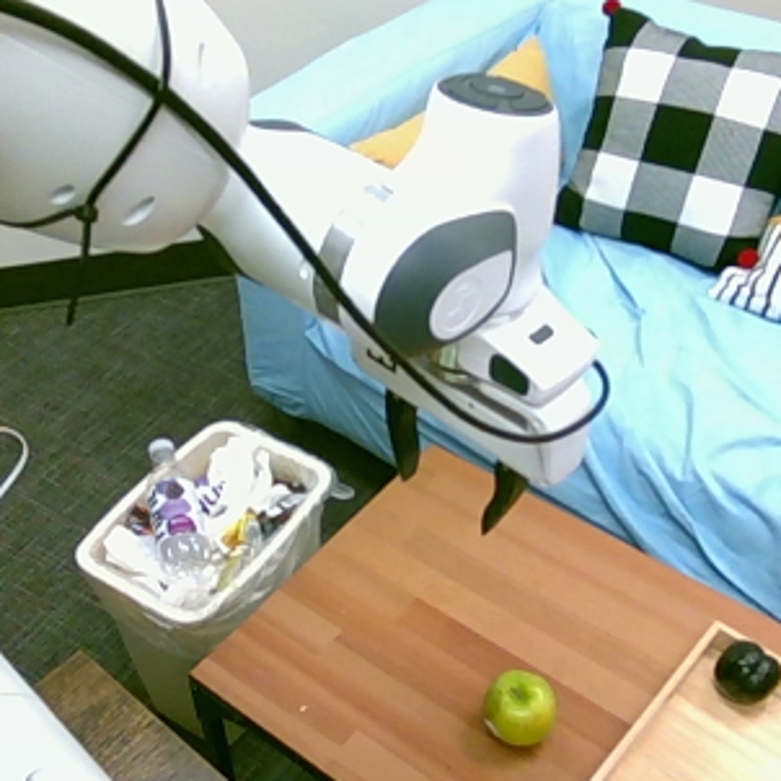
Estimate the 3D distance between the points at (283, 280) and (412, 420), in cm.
22.8
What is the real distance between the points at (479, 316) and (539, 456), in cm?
14.6
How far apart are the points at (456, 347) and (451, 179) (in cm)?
14.0
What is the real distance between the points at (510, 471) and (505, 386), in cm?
9.1
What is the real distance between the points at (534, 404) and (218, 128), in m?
0.361
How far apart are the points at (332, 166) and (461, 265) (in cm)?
10.2
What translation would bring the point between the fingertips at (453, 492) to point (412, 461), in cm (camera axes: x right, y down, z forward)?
-3.4, -2.6, 0.4
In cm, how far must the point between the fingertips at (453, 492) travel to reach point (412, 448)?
5.1
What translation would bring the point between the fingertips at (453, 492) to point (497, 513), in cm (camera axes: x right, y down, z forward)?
3.0, 1.7, -4.4
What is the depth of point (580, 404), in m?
0.699
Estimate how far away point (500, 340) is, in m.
0.673
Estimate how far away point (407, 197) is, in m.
0.572
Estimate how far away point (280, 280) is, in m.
0.629
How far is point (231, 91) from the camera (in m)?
0.376
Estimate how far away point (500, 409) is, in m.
0.726
